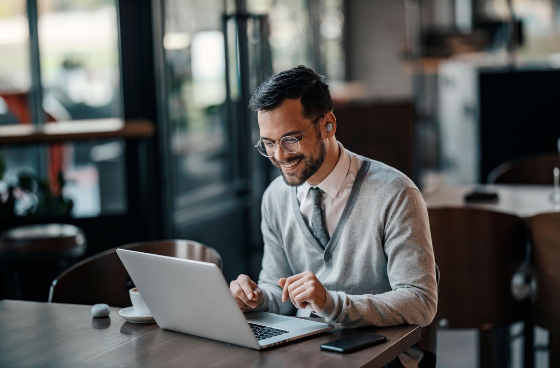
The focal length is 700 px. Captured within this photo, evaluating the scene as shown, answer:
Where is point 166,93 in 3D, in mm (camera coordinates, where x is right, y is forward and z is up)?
(-634, 3941, 509)

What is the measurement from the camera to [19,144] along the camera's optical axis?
3.40m

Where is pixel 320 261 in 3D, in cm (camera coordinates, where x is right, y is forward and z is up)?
(10, 174, -19)

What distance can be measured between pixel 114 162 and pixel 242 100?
85 centimetres

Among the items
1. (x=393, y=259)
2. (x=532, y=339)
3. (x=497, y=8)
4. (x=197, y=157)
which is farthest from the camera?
(x=497, y=8)

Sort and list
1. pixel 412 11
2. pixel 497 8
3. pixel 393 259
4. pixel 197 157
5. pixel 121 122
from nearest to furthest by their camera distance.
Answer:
pixel 393 259, pixel 121 122, pixel 197 157, pixel 412 11, pixel 497 8

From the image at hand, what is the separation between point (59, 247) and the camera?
2941 mm

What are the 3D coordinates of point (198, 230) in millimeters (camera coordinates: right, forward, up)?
(-496, 4273, -282)

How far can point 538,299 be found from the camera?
2338mm

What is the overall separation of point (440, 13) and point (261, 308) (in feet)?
31.9

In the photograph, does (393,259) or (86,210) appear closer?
(393,259)

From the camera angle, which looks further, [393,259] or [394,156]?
[394,156]

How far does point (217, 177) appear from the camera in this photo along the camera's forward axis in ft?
15.2

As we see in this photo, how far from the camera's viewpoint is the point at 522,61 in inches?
293

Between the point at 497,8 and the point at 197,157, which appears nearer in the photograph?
the point at 197,157

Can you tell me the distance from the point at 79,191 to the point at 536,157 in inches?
102

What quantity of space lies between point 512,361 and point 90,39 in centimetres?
296

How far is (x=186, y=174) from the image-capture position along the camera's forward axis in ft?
14.2

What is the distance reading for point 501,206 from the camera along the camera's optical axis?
9.28ft

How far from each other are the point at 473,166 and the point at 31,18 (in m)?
3.13

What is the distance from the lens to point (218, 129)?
463cm

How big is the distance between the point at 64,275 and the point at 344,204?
2.78 feet

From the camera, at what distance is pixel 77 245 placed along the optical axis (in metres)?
3.00
